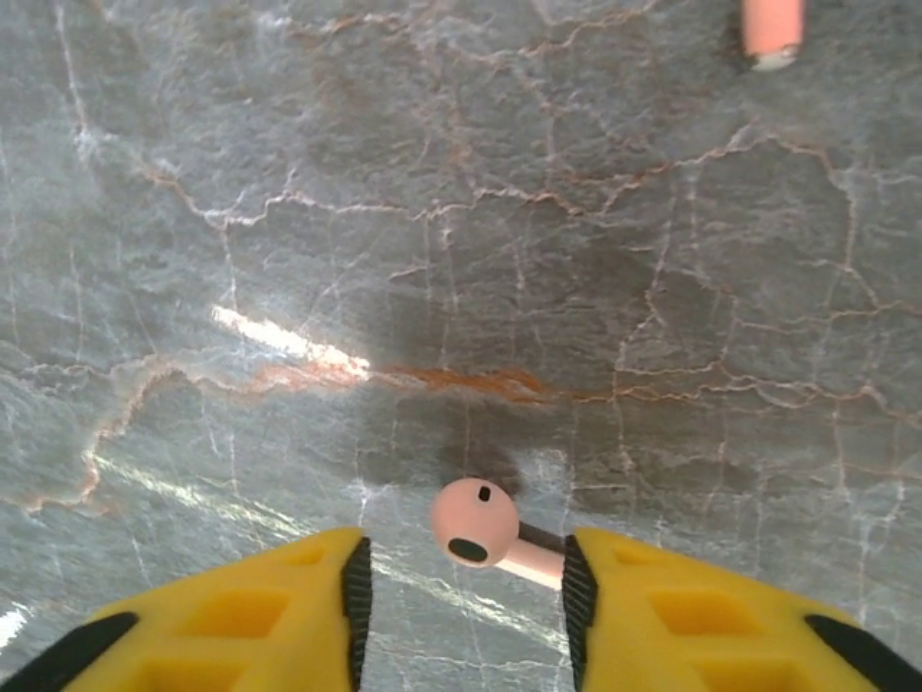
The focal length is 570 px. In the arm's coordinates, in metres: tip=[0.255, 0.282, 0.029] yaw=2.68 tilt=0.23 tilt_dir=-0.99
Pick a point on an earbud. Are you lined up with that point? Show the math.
Earbud: at (476, 518)
Spot straight below the gripper: (469, 551)
Offset right in the picture ≈ 0.001 m
Offset up in the picture ≈ 0.005 m
Picture right, in the arm's axes = (cos(yaw), sin(yaw)) = (cos(2.68), sin(2.68)) = (-0.895, 0.445)
Picture up, in the arm's axes = (-sin(yaw), cos(yaw)) = (-0.445, -0.895)
Move = offset right × picture right + offset up × picture up = 0.001 × (-0.895, 0.445) + 0.005 × (-0.445, -0.895) = (-0.003, -0.004) m
Target = tip + move = (0.255, 0.282) + (-0.003, -0.004) = (0.252, 0.278) m
Distance to move = √((-0.003)² + (-0.004)²) = 0.005 m
Lined up (within 0.02 m)? 0.005 < 0.02, so yes
